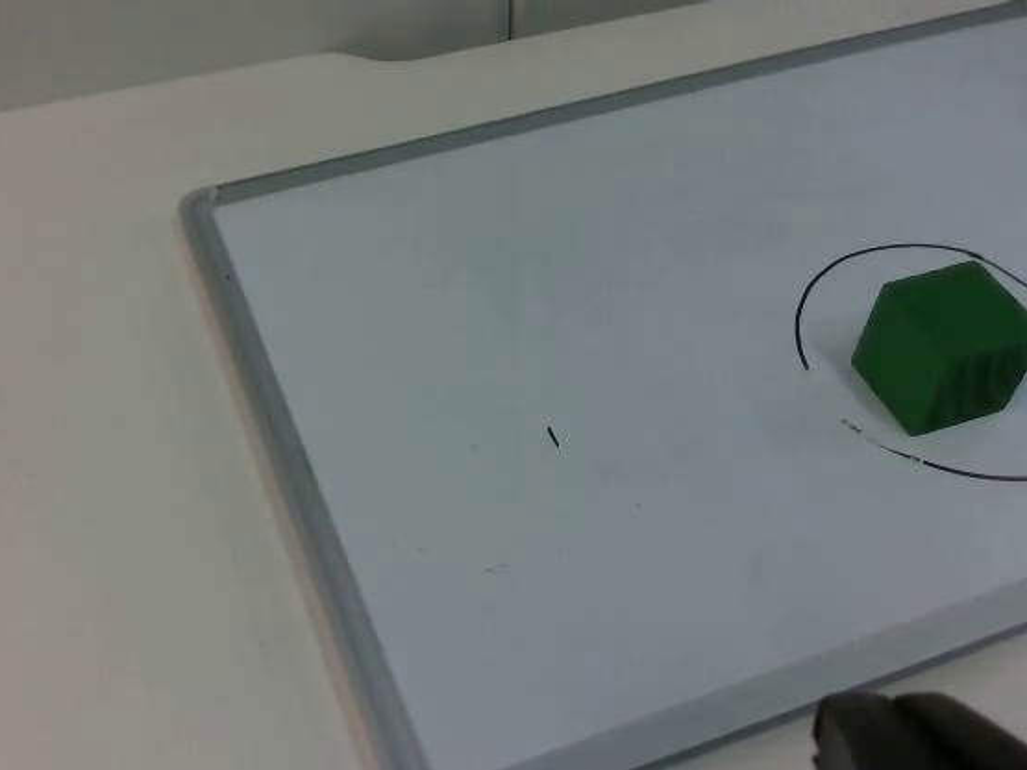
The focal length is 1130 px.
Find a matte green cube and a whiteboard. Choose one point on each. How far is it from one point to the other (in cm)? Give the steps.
Matte green cube: pixel (940, 356), depth ≈ 47.2 cm
Whiteboard: pixel (607, 535), depth ≈ 47.1 cm
Offset in the image plane ≈ 15.6 cm
Depth offset = 47.2 - 47.1 = 0.1 cm
Distance = √(offset in the image plane² + depth offset²) = √(15.6² + 0.1²) = 15.6 cm
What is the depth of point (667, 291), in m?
0.569
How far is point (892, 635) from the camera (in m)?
0.439
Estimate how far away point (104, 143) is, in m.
0.667
